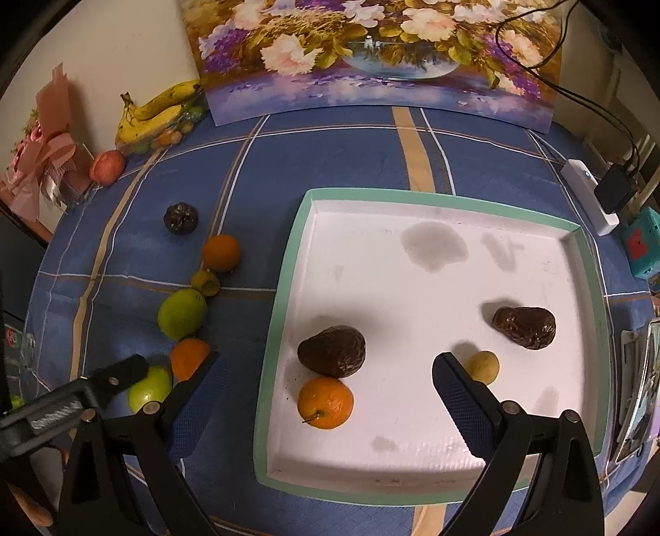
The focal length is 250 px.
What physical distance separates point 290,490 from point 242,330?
12.8 centimetres

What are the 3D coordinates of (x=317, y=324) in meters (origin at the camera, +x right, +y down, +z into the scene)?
(-0.009, 0.031, 0.188)

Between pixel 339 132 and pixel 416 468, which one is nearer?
pixel 416 468

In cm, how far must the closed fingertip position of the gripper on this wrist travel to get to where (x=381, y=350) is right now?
5.9

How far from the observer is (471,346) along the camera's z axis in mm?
164

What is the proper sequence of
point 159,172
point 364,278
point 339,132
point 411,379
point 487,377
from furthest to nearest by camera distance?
point 159,172, point 339,132, point 364,278, point 411,379, point 487,377

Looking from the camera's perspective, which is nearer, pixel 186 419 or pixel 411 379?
pixel 186 419

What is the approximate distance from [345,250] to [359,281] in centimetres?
3.0

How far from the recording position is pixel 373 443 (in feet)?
0.487

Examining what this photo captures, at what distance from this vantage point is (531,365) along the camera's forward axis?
0.148 metres

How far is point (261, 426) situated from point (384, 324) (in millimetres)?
112

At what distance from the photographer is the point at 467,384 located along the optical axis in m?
0.077

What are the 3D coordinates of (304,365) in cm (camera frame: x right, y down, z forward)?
(-1.6, 5.5, 16.3)

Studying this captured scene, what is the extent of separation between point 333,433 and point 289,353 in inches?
2.65

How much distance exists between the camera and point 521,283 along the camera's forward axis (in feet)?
0.578

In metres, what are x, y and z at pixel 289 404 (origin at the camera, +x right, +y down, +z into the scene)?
(-0.028, 0.088, 0.167)

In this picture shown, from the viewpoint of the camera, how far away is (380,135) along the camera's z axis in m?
0.264

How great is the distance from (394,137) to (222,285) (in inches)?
9.90

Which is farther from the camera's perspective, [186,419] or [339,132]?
[339,132]

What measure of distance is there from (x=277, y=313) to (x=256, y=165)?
19.6 centimetres

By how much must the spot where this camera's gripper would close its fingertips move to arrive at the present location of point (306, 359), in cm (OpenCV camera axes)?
(-1.5, 1.3, 3.0)

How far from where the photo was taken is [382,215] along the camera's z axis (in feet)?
0.711

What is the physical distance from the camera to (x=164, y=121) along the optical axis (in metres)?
0.298

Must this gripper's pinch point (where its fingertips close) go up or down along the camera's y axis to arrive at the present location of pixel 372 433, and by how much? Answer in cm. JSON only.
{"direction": "down", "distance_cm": 6.8}

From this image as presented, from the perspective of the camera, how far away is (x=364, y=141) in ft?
0.860

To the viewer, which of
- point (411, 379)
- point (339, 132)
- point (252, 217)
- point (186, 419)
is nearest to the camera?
point (186, 419)

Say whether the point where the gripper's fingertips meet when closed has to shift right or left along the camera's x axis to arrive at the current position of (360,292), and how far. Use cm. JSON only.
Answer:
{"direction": "right", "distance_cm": 2.3}
